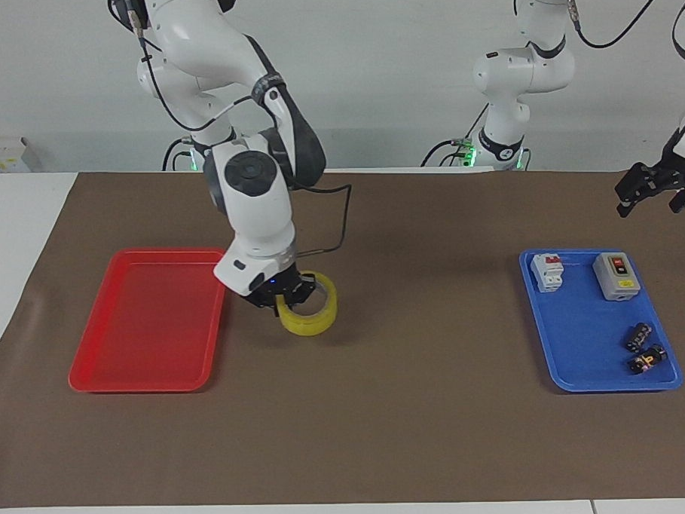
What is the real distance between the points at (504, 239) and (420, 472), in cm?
57.8
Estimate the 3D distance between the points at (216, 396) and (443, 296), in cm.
51.2
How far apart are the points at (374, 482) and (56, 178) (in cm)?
109.6
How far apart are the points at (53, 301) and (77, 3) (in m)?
1.028
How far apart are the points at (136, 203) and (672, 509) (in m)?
1.294
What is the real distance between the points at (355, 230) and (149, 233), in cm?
49.3
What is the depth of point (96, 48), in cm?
157.0
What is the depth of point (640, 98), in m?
1.839
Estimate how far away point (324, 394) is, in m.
0.888
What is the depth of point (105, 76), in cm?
166.3
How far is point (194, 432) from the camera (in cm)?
84.2
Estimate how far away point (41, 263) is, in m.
1.051
